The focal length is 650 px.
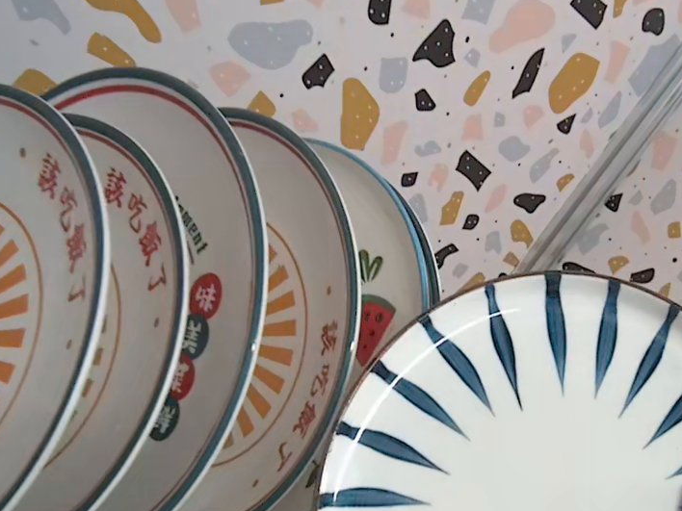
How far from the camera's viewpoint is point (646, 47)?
74.0 cm

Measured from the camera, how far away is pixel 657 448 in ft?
0.81

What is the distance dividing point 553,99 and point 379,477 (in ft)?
1.87

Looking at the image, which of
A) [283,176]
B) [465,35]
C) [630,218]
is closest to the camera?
[283,176]

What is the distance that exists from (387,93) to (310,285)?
36.8 cm

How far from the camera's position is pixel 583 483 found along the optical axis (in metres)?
0.25

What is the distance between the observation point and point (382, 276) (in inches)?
13.42

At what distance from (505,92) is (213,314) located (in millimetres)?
514

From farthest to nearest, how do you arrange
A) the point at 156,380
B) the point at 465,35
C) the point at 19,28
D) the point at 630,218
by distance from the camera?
the point at 630,218 → the point at 465,35 → the point at 19,28 → the point at 156,380

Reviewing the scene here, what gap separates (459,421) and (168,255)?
127 millimetres

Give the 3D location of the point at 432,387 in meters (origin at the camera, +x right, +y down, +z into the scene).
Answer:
(0.038, 0.052, 0.269)

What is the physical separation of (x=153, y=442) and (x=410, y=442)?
0.321 ft

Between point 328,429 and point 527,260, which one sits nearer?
point 328,429

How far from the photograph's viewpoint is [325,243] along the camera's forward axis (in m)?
0.30

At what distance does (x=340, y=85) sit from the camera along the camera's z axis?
615 millimetres

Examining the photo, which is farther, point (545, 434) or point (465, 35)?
point (465, 35)

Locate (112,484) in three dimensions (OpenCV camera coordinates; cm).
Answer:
(-7.6, 7.4, 22.8)

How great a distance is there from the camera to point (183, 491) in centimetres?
23.5

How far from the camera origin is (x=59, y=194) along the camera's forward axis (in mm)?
266

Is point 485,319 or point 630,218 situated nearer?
point 485,319

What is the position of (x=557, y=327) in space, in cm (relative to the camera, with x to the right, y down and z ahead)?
(9.3, 2.8, 26.8)

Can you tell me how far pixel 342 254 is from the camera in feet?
0.97

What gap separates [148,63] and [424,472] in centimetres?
38.7
